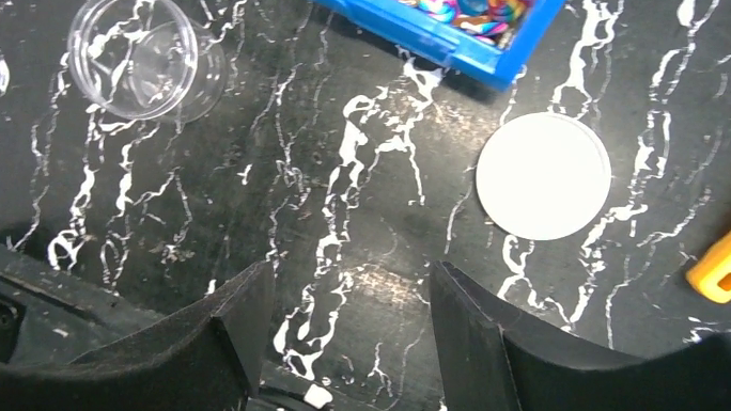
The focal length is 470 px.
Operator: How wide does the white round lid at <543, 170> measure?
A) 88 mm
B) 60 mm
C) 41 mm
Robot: A
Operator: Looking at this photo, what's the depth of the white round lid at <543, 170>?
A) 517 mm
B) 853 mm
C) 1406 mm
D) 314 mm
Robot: D
